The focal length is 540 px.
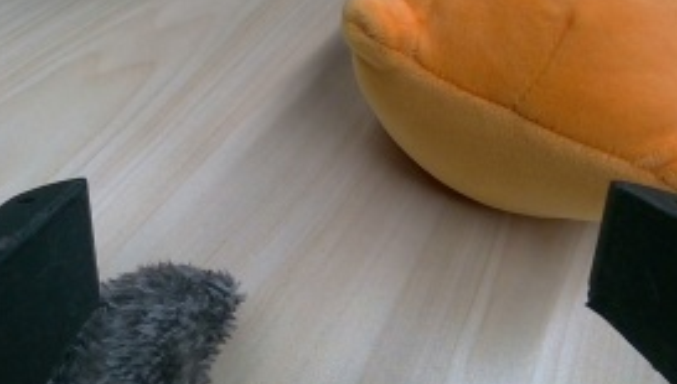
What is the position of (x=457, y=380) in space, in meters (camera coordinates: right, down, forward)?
(0.035, 0.055, 0.164)

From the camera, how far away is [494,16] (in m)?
0.141

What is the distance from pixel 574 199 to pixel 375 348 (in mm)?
71

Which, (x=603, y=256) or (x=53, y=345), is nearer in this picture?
(x=53, y=345)

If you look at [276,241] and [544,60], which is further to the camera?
[276,241]

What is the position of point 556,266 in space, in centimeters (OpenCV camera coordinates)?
(7.6, 2.6, 19.6)

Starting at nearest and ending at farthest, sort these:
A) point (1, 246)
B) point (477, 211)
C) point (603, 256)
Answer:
point (1, 246)
point (603, 256)
point (477, 211)

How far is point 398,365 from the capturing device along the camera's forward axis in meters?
0.163

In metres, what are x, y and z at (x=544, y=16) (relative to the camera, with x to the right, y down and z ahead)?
(0.051, -0.044, 0.137)

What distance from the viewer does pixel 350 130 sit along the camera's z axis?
0.216 m

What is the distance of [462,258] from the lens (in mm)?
190

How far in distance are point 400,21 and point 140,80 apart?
0.114m

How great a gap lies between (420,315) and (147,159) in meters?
0.107

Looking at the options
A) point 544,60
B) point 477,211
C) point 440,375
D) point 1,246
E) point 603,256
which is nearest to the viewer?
point 1,246

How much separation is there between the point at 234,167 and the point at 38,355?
4.98 inches

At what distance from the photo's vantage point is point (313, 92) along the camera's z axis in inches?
8.80

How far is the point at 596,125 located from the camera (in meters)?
0.139

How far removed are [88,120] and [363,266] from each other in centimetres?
11.4

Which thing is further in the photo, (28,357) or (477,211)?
(477,211)

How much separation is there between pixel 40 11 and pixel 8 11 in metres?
0.013

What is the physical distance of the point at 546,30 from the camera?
137 millimetres

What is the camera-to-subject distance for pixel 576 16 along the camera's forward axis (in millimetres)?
135

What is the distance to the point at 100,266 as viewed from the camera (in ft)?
0.529
